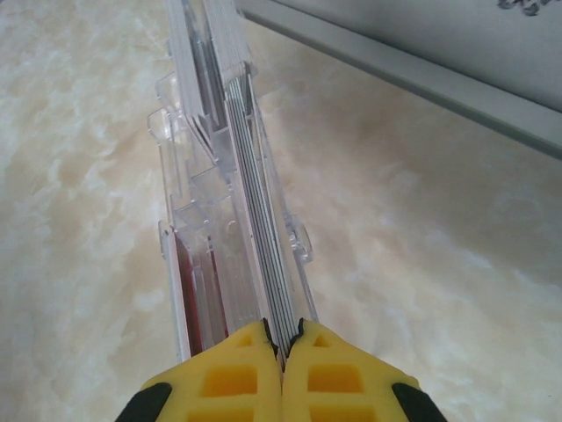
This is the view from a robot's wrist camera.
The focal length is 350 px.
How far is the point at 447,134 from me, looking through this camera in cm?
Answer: 20.7
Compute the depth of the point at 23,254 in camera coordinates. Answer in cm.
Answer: 29.6
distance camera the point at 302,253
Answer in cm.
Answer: 20.7
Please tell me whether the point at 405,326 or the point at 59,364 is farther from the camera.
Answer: point at 59,364
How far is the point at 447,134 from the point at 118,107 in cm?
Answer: 27.9
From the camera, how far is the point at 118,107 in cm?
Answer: 31.7
